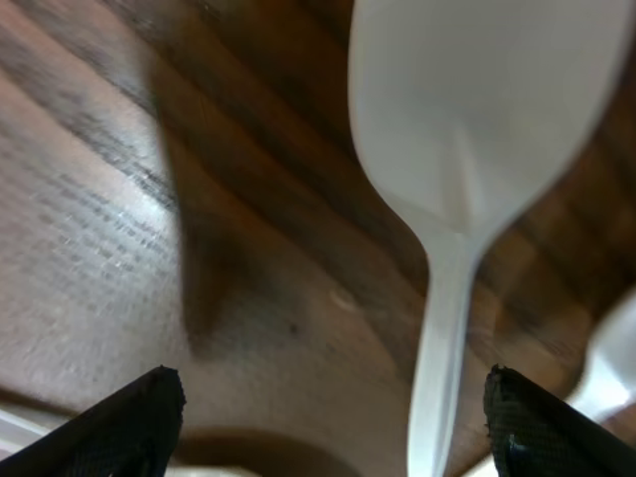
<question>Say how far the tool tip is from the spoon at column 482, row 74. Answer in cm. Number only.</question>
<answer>7.0</answer>
